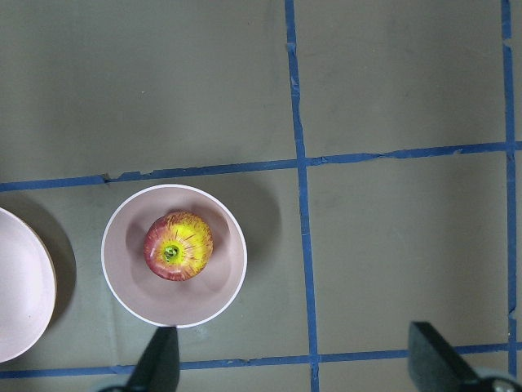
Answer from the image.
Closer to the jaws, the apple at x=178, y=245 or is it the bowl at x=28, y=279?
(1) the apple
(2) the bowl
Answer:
(1)
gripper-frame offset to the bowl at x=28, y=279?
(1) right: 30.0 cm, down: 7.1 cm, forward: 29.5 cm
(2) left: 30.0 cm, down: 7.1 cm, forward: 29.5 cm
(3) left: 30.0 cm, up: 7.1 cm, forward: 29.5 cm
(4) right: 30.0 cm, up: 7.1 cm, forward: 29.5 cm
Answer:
(2)
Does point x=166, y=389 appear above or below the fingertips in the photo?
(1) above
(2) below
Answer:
(2)
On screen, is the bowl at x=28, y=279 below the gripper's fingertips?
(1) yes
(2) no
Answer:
(2)
